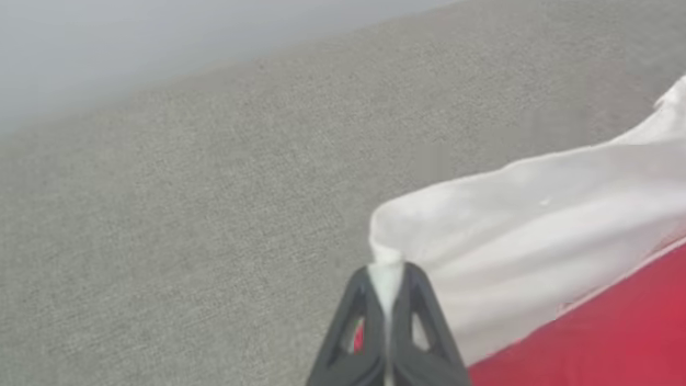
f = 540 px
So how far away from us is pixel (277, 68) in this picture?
Roughly 44.8 cm.
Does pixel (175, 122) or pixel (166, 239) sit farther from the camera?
Pixel (175, 122).
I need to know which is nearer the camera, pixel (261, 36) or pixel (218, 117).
Pixel (218, 117).
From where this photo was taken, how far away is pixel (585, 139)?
Roughly 34.5 cm.
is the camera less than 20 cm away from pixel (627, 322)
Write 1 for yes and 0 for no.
0
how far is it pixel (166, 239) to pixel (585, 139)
Roughly 27.1 cm.
